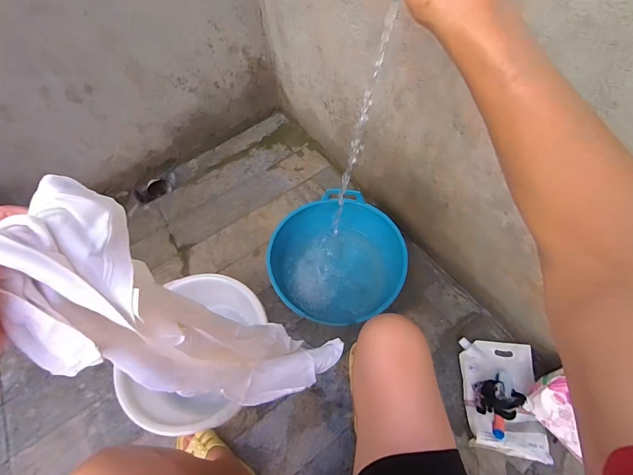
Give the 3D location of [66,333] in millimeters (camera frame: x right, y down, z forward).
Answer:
(-174, 66, 233)

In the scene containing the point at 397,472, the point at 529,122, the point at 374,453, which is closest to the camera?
the point at 529,122

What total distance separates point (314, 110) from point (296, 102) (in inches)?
5.09

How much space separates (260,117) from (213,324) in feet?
4.00

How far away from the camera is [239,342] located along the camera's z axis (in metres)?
0.47

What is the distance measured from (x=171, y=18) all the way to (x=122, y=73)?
0.776ft

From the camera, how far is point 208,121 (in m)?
1.32

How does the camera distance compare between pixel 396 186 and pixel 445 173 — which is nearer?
pixel 445 173

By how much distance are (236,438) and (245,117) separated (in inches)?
47.00

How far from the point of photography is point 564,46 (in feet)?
1.41

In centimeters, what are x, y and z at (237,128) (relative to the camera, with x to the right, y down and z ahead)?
(-35.1, -49.0, 141.8)

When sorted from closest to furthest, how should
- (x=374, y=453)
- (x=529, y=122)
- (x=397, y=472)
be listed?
(x=529, y=122) → (x=374, y=453) → (x=397, y=472)

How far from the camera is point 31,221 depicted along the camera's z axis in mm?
219

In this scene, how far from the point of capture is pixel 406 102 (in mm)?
767

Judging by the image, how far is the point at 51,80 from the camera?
3.070 feet

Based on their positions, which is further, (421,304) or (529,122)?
(421,304)

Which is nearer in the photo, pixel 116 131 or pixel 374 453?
pixel 374 453

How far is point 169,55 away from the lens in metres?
1.07

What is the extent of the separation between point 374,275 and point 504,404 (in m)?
0.46

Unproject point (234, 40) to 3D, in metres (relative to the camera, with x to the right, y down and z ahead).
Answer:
(-0.299, -0.718, 1.140)

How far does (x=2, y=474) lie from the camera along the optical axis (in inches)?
35.26

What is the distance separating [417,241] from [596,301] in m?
0.94

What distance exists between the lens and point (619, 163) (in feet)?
0.62
